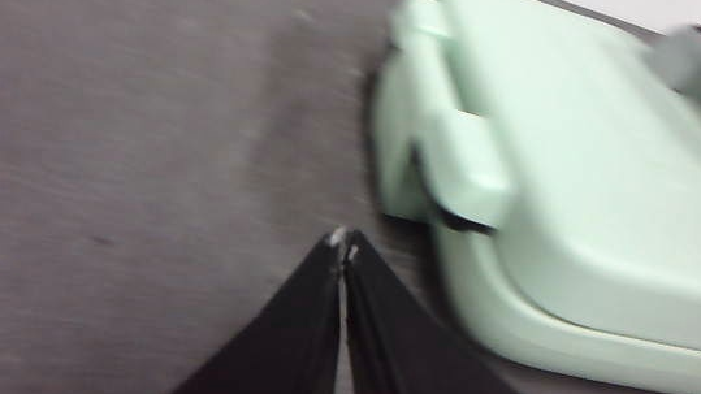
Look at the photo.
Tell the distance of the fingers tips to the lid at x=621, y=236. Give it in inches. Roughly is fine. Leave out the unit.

5

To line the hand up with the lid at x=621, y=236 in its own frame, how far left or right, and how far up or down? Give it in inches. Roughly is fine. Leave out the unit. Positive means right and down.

4, 2

